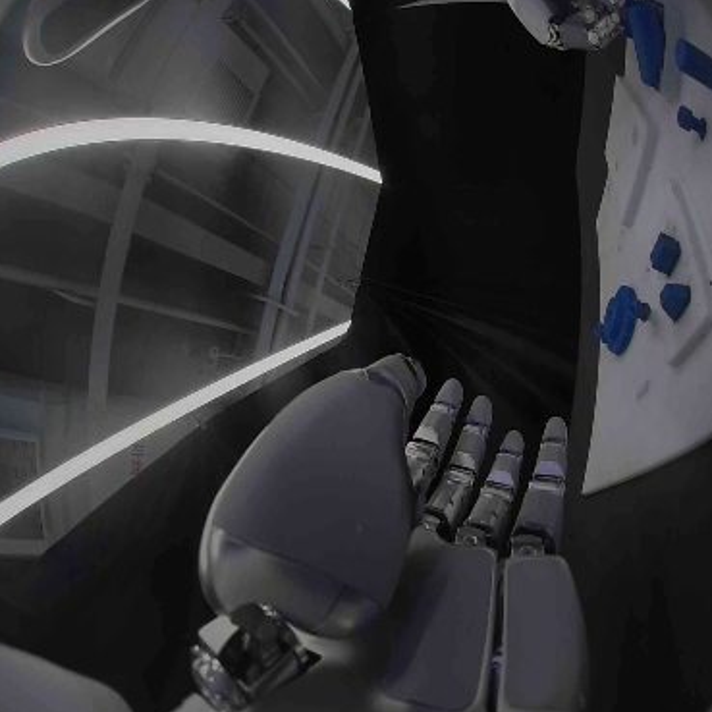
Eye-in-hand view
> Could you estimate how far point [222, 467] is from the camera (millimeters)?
727
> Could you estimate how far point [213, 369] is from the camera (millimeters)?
2282
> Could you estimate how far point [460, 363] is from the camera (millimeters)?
1023
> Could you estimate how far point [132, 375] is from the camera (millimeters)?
1767
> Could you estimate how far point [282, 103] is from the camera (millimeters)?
2018
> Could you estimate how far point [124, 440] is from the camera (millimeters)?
1046
